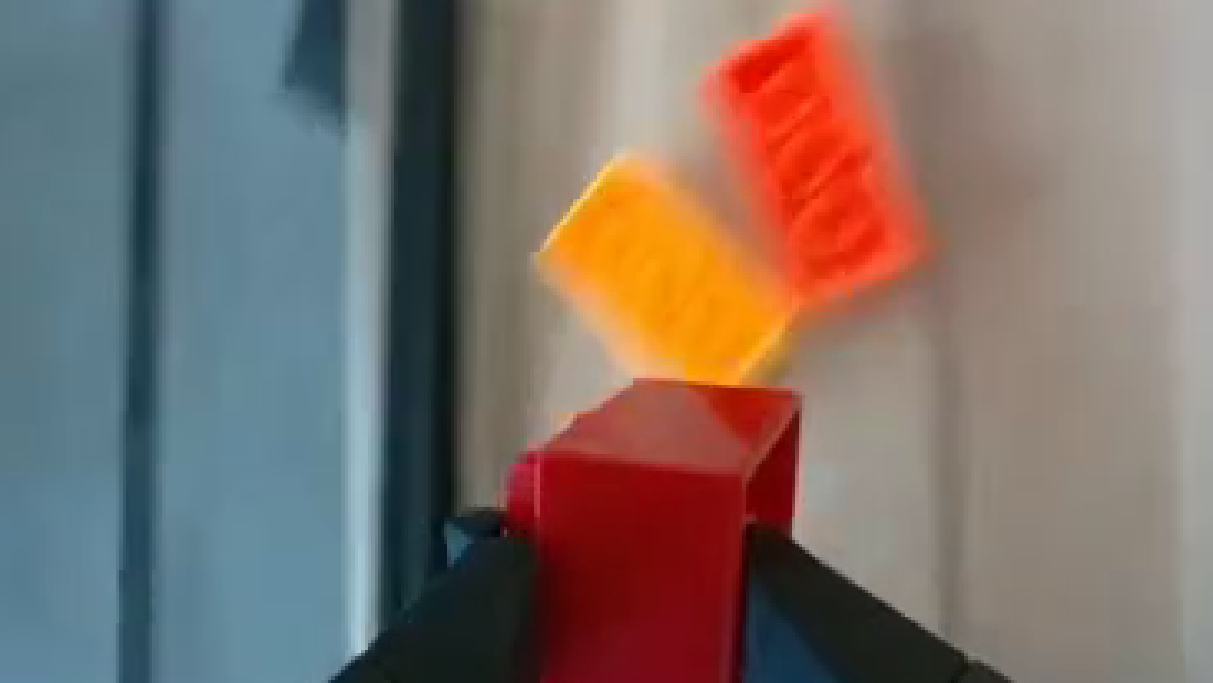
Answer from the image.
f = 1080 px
toward the orange block located at (694, 310), the camera-relative depth direction for the small red block located at (641, 492): farther
In this shot, the vertical image direction of the small red block located at (641, 492) with respect to the orange block located at (694, 310) is down.
